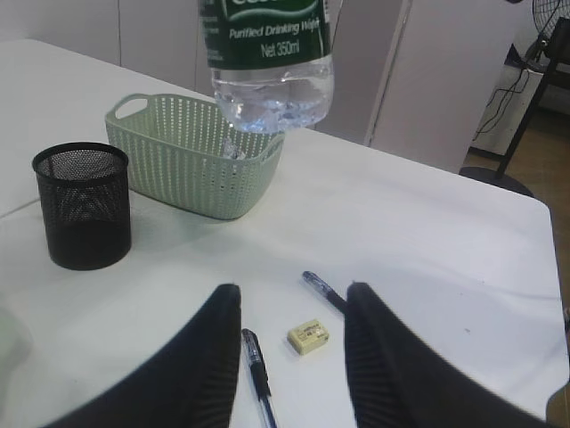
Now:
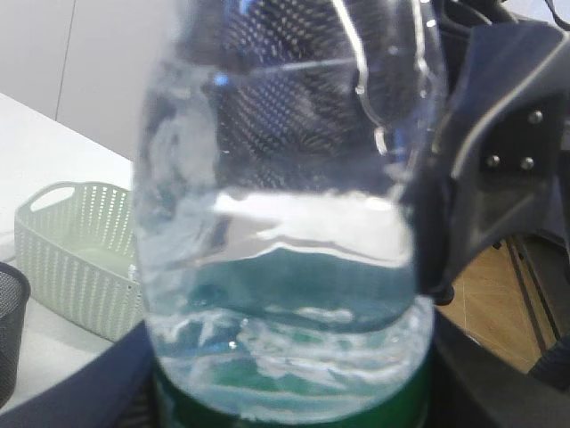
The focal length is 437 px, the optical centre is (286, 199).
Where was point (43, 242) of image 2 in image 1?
[130, 135]
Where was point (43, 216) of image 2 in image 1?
[126, 123]
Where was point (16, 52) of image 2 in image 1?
[76, 13]
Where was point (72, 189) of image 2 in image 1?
[145, 101]
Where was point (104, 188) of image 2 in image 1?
[171, 99]
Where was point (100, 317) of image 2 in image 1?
[186, 192]
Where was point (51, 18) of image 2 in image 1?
out of view
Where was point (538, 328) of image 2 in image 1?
out of view
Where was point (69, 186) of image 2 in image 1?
[142, 98]
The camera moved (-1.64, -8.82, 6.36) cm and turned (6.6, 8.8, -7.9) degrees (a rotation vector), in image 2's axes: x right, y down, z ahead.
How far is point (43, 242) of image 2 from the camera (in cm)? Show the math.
Same point in image 1: (130, 135)
Lens distortion: small
Without the rotation = (130, 135) rotated by (-6.6, -8.8, 7.9) degrees = (60, 156)
Parallax in y = 156 - 242 = -86 px
Pixels from centre = 156 - 199 = -43 px
Depth = (focal length * move down - pixels from centre * move ahead) / parallax = (437 * (-8.82) - (-43) * 6.36) / (-86) = (-3854.34 - (-273.48)) / (-86) = -3580.86 / (-86) = 41.6 cm
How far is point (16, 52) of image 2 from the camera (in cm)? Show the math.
Same point in image 1: (76, 13)
Lens distortion: small
Without the rotation = (76, 13) rotated by (-6.6, -8.8, 7.9) degrees = (25, 25)
Parallax in y = 25 - 52 = -27 px
Pixels from centre = 25 - 199 = -174 px
Depth = (focal length * move down - pixels from centre * move ahead) / parallax = (437 * (-8.82) - (-174) * 6.36) / (-27) = (-3854.34 - (-1106.64)) / (-27) = -2747.7 / (-27) = 101.8 cm
